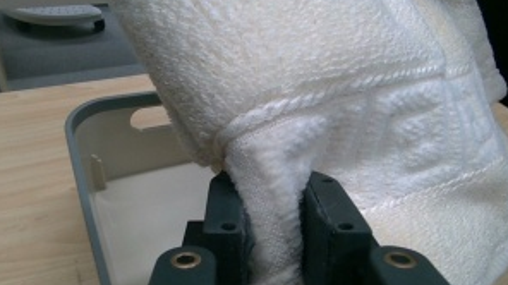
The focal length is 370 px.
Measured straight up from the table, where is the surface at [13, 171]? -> Approximately 0 millimeters
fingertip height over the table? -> Approximately 186 millimeters
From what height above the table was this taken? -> Approximately 269 millimeters
